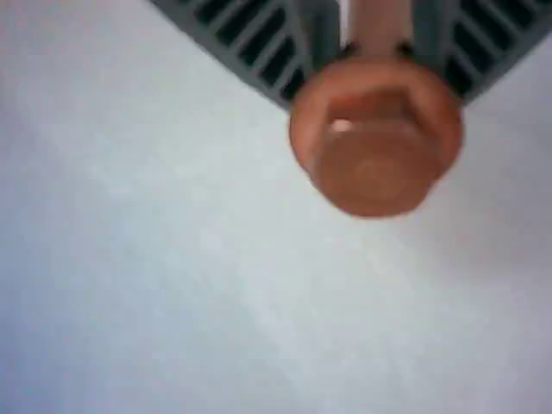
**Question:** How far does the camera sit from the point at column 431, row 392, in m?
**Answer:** 0.208 m

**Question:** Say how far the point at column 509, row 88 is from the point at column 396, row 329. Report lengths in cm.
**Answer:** 11.2 cm

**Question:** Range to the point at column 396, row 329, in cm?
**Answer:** 18.3 cm

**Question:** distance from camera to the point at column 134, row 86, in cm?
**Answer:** 12.1 cm

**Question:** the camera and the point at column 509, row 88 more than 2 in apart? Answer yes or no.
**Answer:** yes

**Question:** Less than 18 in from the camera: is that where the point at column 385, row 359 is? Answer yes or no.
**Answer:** yes

